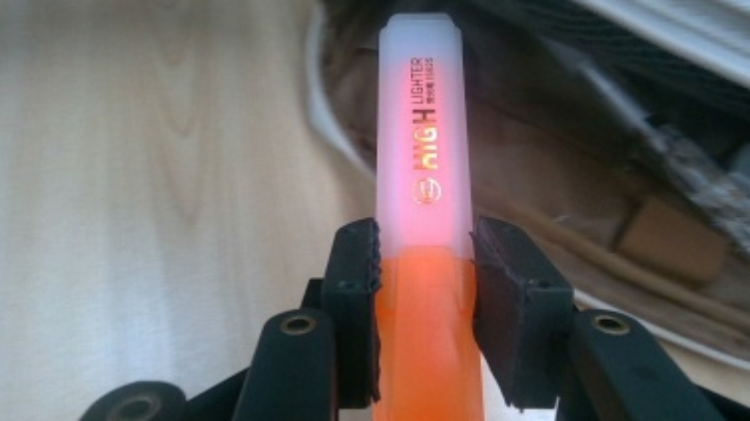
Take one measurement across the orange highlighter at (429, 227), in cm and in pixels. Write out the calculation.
Physical size ≈ 1.9 cm
Edges: (379, 227), (469, 227)
Apparent size = 469 − 379 = 90 px
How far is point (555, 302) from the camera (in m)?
0.070
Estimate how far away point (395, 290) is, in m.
0.084
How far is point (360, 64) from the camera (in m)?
0.169
